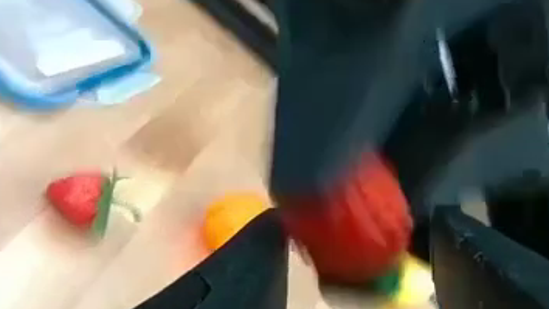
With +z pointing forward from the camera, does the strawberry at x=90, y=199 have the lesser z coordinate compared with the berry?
no

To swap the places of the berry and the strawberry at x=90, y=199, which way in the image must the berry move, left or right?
left

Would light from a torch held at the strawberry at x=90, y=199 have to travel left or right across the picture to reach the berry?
right

